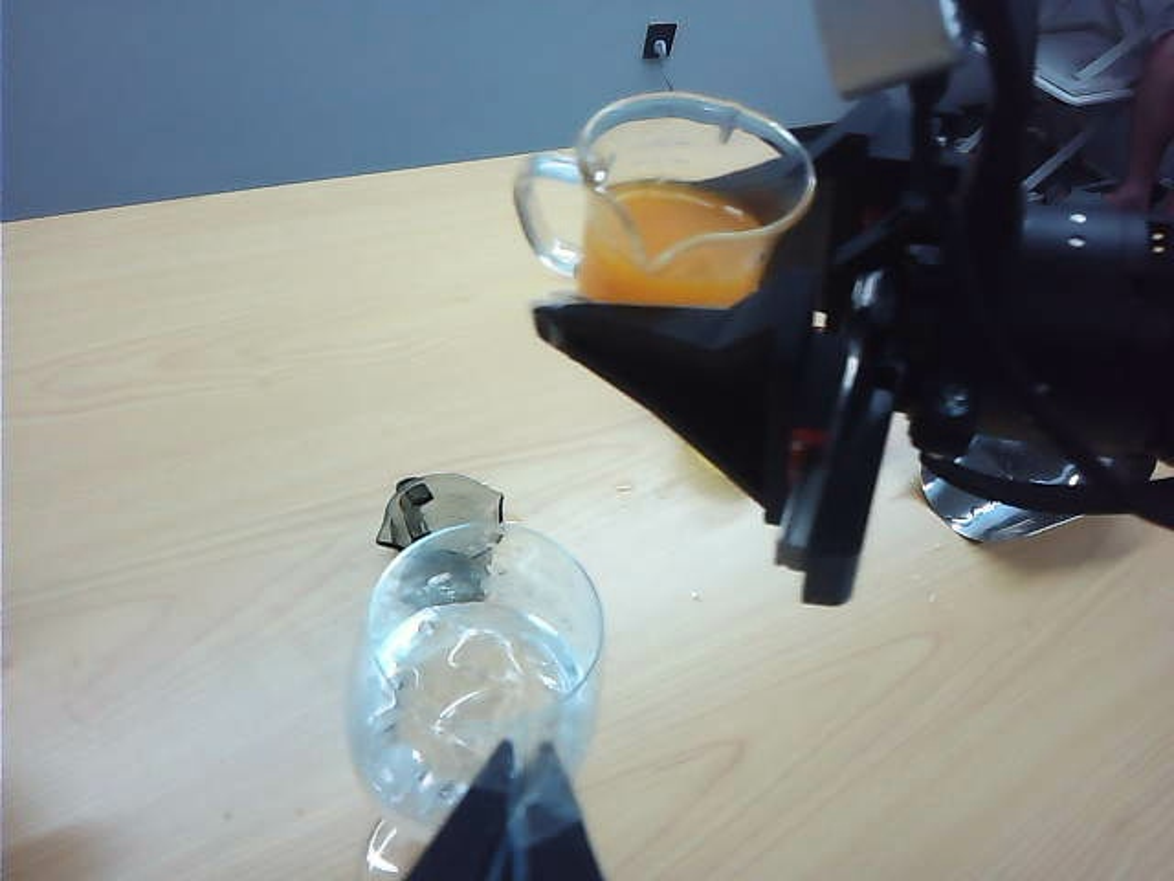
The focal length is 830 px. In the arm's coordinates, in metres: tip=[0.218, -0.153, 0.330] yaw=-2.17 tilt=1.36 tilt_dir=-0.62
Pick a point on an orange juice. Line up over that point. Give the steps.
Orange juice: at (670, 248)
Spot straight below the gripper: below the image
Error right in the image ≈ 0.026 m
Error up in the image ≈ 0.140 m
Image right, in the arm's axes = (cos(yaw), sin(yaw)) = (cos(-2.17), sin(-2.17)) = (-0.564, -0.826)
Image up, in the arm's axes = (-sin(yaw), cos(yaw)) = (0.826, -0.564)
Move = error right × image right + error up × image up = 0.026 × (-0.564, -0.826) + 0.140 × (0.826, -0.564) = (0.101, -0.100) m
Goal = tip + move = (0.218, -0.153) + (0.101, -0.100) = (0.319, -0.253) m
Distance to move = √(0.101² + (-0.100)²) = 0.142 m
Already lined up (within 0.02 m)? 0.142 ≥ 0.02, so no
